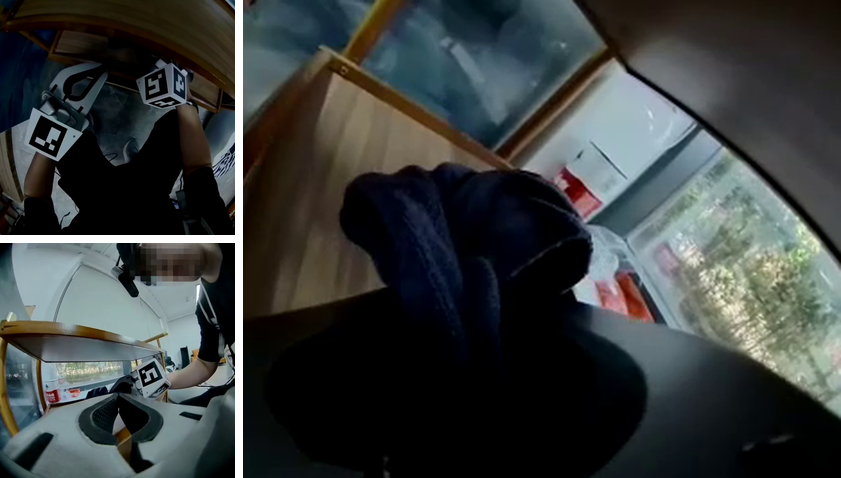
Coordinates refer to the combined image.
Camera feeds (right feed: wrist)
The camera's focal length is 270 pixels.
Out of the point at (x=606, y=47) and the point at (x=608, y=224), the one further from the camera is the point at (x=608, y=224).
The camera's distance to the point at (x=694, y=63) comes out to 0.170 m.
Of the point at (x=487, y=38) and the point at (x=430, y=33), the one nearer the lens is the point at (x=430, y=33).
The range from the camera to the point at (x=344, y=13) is 0.160 m.
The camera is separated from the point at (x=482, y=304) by 0.095 m.
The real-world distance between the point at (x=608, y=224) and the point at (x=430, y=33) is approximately 0.518 m.
